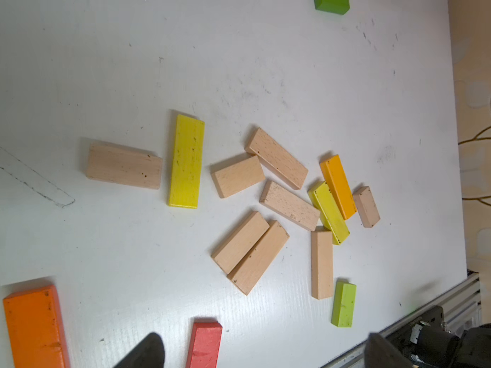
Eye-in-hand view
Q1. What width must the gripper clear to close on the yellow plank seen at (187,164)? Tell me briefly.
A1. Around 2.8 cm, I'd say.

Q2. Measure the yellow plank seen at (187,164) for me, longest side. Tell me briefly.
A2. Best guess, 8.7 cm.

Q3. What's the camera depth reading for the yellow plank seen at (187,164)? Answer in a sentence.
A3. It's roughly 24.3 cm from the lens.

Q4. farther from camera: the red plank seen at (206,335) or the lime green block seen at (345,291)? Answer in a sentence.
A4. The more distant is the lime green block.

